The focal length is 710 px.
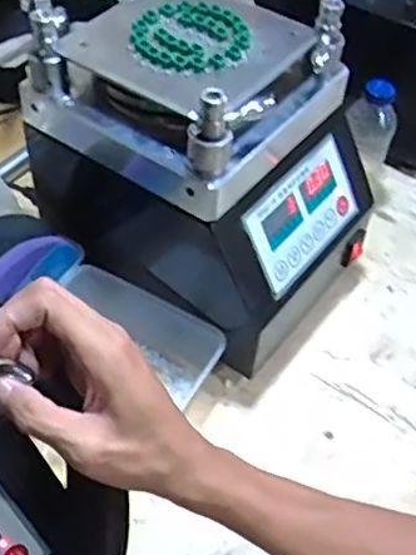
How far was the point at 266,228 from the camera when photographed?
2.055ft

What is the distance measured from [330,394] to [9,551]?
0.365 meters

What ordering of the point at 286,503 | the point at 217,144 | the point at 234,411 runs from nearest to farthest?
the point at 286,503
the point at 217,144
the point at 234,411

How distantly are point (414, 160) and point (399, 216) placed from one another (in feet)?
0.280

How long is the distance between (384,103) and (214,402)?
373mm

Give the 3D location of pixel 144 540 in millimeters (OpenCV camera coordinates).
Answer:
(-54, 224, 597)

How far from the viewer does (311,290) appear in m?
0.774

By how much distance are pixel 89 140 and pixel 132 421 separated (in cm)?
32.1

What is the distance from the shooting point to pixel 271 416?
2.269 ft

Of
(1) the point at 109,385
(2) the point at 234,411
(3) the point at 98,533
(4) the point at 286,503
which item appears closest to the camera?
(1) the point at 109,385

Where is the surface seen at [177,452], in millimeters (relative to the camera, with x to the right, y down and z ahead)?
(-17, 95, 383)

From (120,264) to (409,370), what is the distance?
12.48 inches

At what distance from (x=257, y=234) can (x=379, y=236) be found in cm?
29.6

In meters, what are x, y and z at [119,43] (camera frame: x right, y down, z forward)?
(-0.076, -0.201, 0.603)

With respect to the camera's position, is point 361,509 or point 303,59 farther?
point 303,59

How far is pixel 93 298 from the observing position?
715 millimetres

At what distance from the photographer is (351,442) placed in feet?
2.242

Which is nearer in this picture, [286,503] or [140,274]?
[286,503]

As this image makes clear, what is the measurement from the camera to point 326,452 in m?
0.677

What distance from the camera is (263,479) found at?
1.357 ft

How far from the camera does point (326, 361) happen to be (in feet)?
2.413

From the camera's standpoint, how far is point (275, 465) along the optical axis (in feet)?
2.216

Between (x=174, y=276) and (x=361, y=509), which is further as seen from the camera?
(x=174, y=276)
